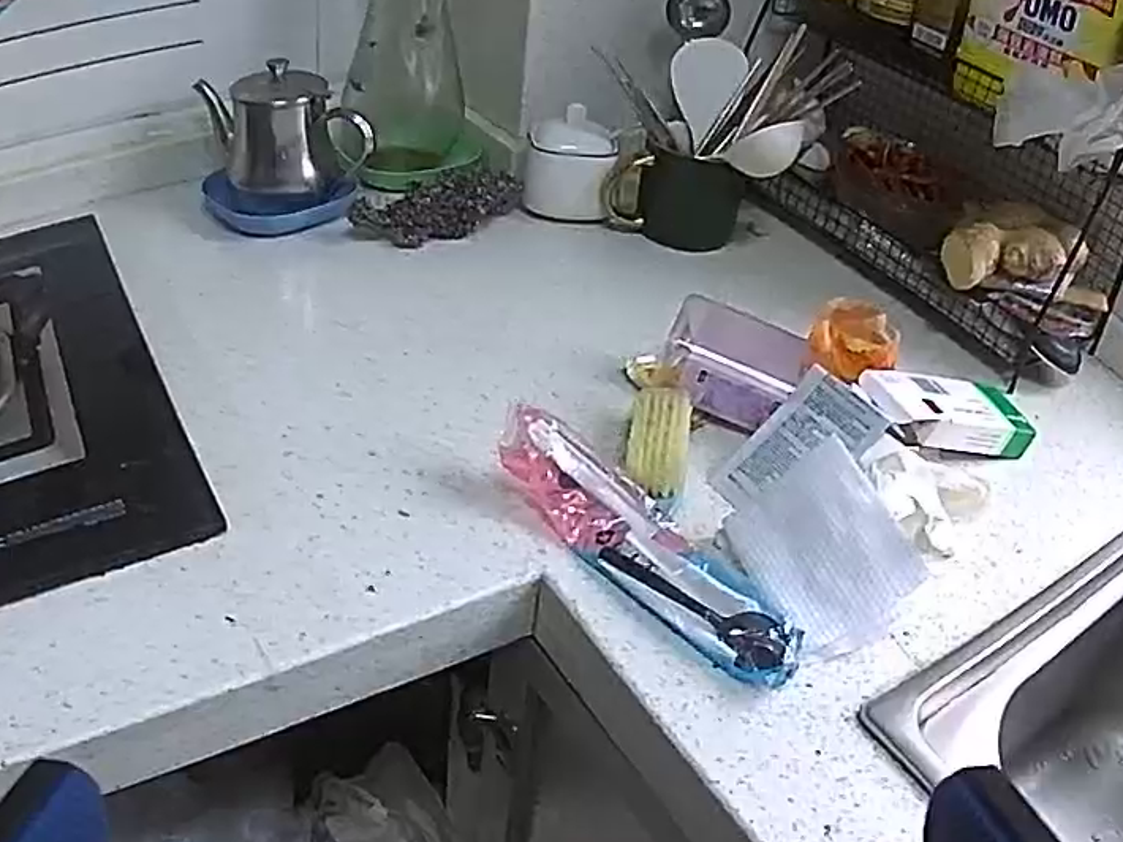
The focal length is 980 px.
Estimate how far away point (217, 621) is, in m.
0.456
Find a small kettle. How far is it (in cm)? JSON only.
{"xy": [276, 122], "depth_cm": 71.7}
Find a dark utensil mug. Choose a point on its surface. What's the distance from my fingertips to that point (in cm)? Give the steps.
Where the fingertips would meet: at (497, 733), depth: about 13.1 cm
Dark utensil mug: at (680, 201), depth: about 75.4 cm
Forward = object depth - fingertip depth = 75.4 - 13.1 = 62.3 cm
Right of the fingertips: about 14.7 cm
Down from the fingertips: about -25.9 cm
Distance = sqrt(forward^2 + right^2 + down^2) = sqrt(62.3^2 + 14.7^2 + (-25.9)^2) = 69.1 cm
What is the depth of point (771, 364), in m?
0.571
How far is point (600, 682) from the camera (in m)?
0.471
